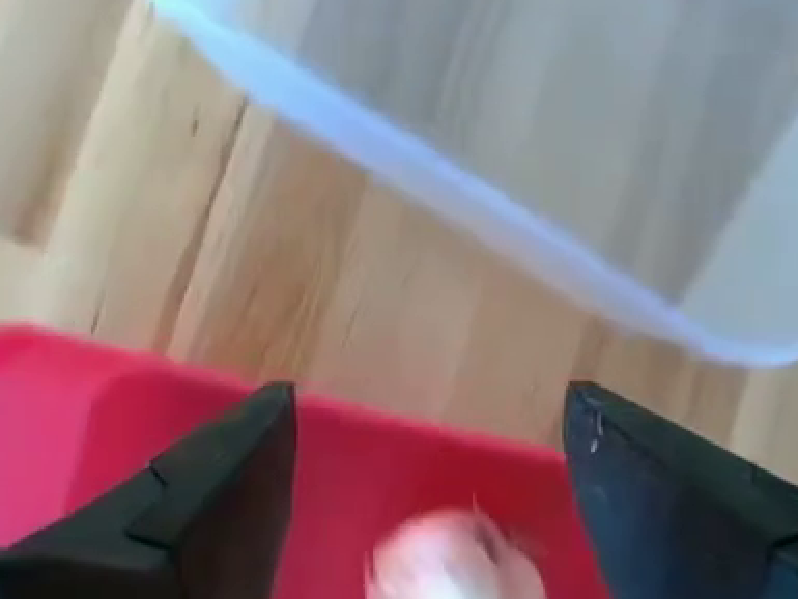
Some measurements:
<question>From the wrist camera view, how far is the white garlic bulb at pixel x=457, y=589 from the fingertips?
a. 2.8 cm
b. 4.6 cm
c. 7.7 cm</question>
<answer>c.</answer>
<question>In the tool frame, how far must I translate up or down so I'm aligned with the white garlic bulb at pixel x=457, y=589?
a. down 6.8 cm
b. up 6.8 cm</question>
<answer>a.</answer>
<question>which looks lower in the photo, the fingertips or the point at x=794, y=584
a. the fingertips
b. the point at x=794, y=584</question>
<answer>b.</answer>
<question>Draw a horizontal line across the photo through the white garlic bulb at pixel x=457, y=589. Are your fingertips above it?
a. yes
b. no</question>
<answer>a.</answer>
